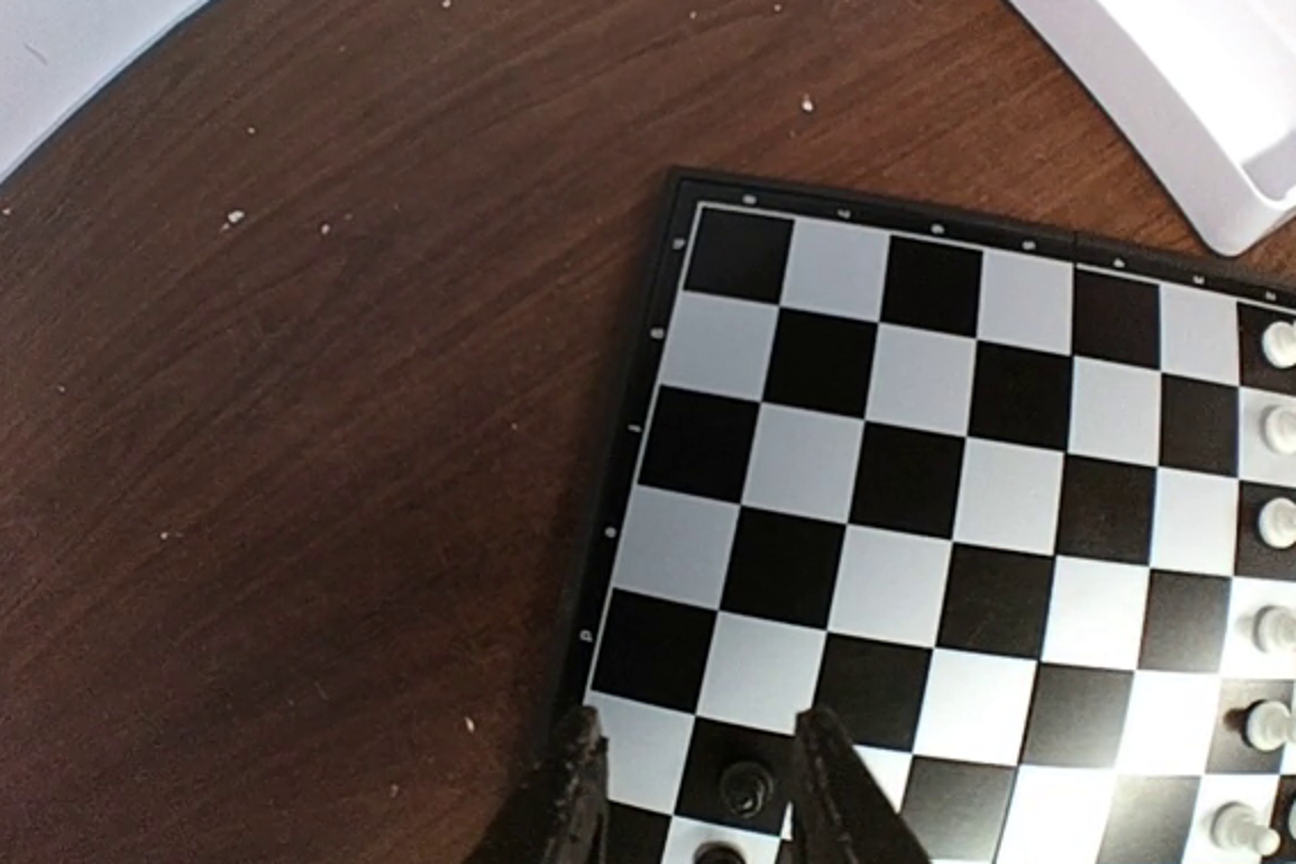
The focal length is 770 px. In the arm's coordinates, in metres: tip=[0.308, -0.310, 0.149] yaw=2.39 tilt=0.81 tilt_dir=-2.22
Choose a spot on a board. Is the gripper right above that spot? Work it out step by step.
Board: at (938, 472)
Spot straight below the gripper: (746, 688)
Error right in the image ≈ 0.058 m
Error up in the image ≈ 0.061 m
Image right, in the arm's axes = (cos(yaw), sin(yaw)) = (cos(2.39), sin(2.39)) = (-0.731, 0.683)
Image up, in the arm's axes = (-sin(yaw), cos(yaw)) = (-0.683, -0.731)
Move = error right · image right + error up · image up = 0.058 · (-0.731, 0.683) + 0.061 · (-0.683, -0.731) = (-0.084, -0.005) m
Goal = tip + move = (0.308, -0.310) + (-0.084, -0.005) = (0.224, -0.315) m
Length of the move = √((-0.084)² + (-0.005)²) = 0.084 m
Lined up (within 0.02 m)? 0.084 ≥ 0.02, so no
